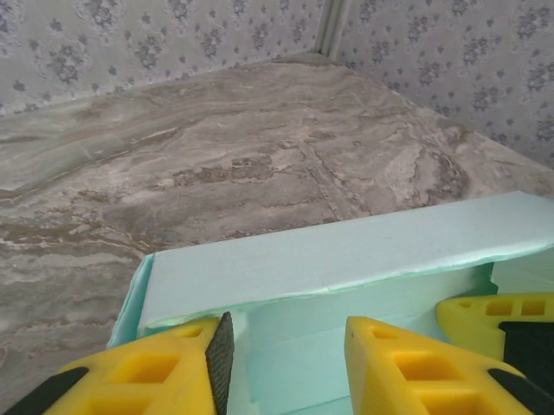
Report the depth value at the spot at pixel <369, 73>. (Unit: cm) about 74.9 cm
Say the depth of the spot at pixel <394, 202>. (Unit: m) about 0.398 m
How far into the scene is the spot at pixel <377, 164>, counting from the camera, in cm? about 45.0 cm
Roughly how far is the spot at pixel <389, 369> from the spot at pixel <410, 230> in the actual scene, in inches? about 2.3 in
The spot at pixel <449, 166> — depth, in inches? about 18.9 in
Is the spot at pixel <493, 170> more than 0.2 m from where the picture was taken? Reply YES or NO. YES
